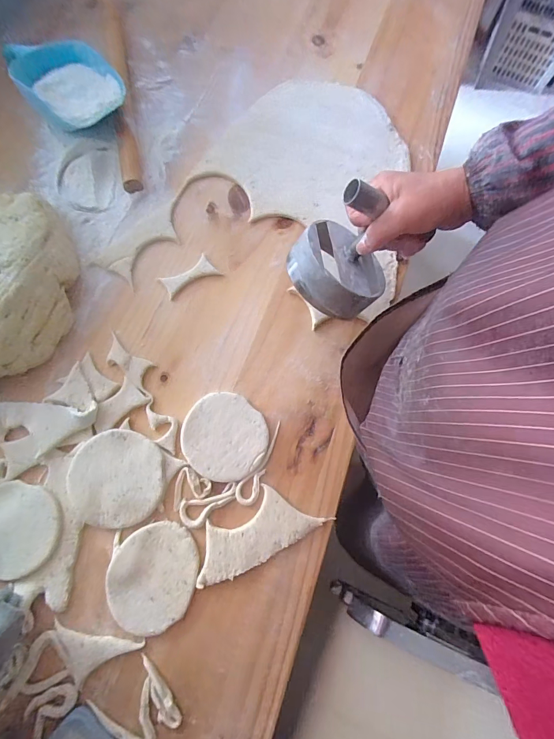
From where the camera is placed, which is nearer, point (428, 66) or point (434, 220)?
point (434, 220)

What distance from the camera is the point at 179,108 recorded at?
0.612 m

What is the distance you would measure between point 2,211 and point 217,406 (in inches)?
14.98

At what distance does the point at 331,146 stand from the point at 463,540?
607 mm

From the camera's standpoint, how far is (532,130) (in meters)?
0.309

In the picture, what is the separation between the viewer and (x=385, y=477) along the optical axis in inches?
10.29

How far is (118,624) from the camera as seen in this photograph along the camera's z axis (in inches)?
16.08

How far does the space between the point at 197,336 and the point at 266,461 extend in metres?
0.196

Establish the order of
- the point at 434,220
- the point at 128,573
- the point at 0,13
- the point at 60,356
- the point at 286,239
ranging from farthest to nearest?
the point at 0,13, the point at 286,239, the point at 60,356, the point at 128,573, the point at 434,220

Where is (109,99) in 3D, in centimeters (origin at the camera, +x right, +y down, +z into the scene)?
(-25.0, -40.4, 54.5)

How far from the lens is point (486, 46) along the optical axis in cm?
177.3

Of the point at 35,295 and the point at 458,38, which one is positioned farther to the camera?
the point at 458,38

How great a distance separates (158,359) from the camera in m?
0.492

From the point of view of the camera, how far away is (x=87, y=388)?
46.6 centimetres

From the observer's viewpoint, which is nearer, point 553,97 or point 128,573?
point 128,573

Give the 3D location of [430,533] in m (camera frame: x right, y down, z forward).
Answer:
(0.088, 0.093, 0.208)

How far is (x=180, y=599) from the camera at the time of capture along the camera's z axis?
410mm

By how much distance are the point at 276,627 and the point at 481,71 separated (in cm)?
247.8

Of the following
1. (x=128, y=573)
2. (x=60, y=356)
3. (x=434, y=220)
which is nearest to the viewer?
(x=434, y=220)

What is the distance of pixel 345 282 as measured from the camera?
394 mm

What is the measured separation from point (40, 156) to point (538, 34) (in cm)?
231.1

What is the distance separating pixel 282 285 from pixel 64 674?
52.9 cm

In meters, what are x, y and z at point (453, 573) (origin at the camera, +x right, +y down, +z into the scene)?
(0.095, 0.109, 0.195)
